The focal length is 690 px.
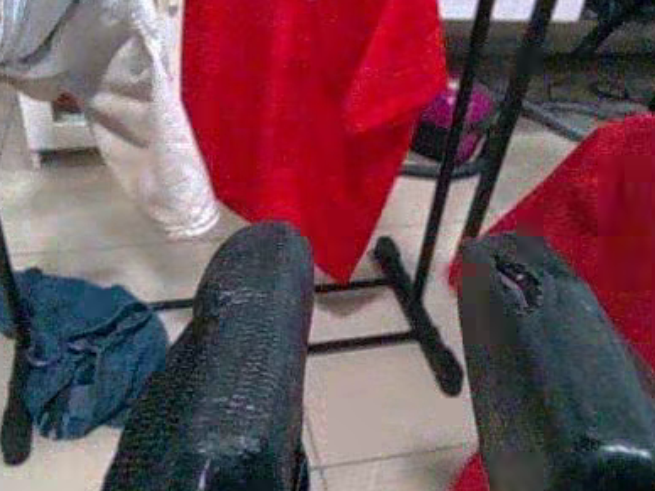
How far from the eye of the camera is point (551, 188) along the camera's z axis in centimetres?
43.4

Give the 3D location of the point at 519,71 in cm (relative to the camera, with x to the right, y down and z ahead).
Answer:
(29.9, -27.3, 105.6)

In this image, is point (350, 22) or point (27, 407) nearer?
point (350, 22)

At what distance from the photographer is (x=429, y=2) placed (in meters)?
0.76

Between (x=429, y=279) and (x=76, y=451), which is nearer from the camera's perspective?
(x=76, y=451)

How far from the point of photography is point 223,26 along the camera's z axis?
0.89 metres

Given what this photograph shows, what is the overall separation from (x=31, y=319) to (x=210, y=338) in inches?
45.32

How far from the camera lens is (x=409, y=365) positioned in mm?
1178

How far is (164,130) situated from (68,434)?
51.5cm

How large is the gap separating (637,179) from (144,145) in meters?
0.60

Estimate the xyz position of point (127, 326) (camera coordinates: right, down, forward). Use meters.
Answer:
(-0.328, 0.131, 1.131)

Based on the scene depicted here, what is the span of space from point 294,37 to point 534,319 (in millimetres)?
829

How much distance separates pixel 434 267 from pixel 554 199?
3.188 feet

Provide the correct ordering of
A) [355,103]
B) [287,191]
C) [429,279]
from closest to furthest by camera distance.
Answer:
1. [355,103]
2. [287,191]
3. [429,279]

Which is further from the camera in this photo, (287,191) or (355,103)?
(287,191)

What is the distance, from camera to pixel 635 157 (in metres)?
0.38

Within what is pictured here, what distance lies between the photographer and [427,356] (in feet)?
3.92

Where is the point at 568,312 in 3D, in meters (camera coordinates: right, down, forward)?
(0.026, 0.007, 0.073)

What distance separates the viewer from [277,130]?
0.93 m

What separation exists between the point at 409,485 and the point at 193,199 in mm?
522

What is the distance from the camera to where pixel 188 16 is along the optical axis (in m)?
0.92

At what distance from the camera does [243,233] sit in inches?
3.55

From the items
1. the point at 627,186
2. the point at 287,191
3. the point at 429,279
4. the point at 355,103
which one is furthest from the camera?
the point at 429,279
